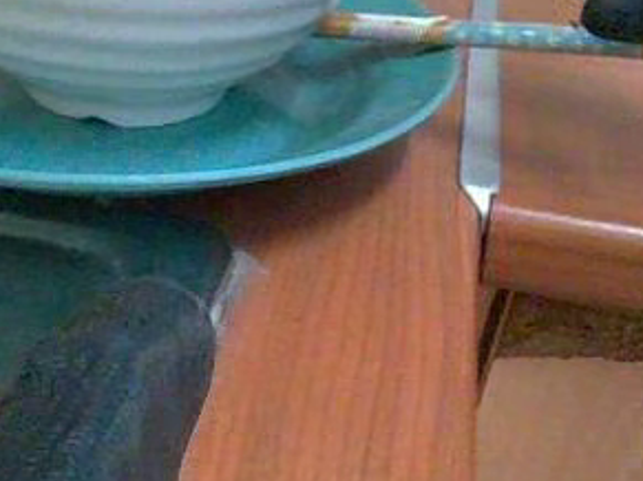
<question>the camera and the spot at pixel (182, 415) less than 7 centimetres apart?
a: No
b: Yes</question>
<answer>a</answer>
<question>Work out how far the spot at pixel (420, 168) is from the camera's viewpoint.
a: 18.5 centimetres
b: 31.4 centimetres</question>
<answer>b</answer>
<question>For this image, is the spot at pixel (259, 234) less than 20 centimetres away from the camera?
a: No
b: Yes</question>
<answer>a</answer>
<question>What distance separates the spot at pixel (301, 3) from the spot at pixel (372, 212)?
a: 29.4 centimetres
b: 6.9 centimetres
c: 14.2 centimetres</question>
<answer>b</answer>
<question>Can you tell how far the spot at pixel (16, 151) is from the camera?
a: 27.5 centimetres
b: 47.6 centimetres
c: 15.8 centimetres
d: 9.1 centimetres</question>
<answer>a</answer>
